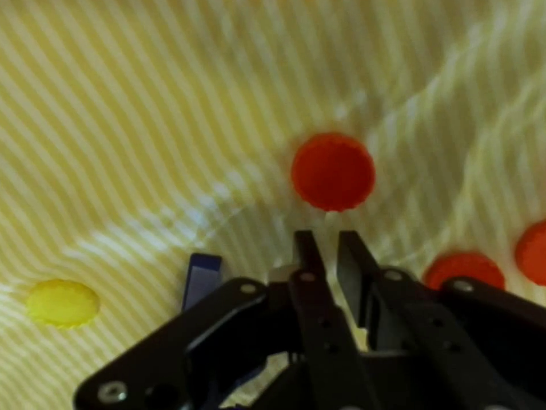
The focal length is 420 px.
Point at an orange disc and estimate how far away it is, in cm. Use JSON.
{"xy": [333, 172], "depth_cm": 16.1}
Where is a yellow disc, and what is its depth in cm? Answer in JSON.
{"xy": [63, 302], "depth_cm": 20.1}
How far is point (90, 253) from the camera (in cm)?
18.7
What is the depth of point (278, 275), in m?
0.146
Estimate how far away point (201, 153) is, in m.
0.164
